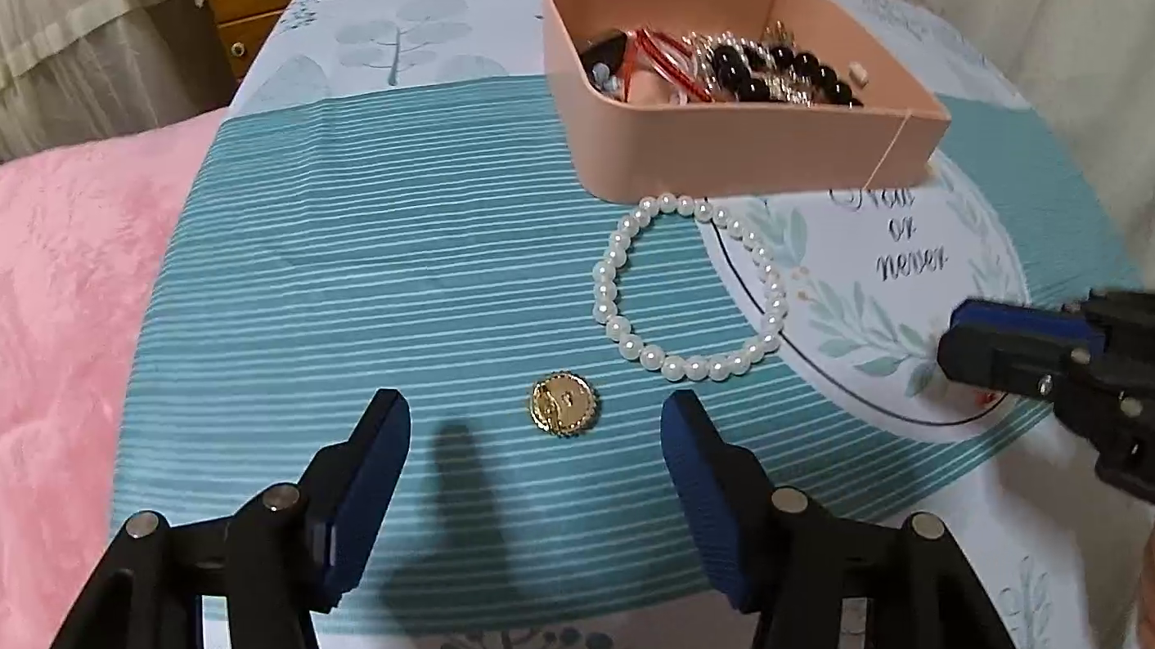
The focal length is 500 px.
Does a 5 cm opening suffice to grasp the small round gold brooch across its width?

Yes.

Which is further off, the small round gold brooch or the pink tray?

pink tray

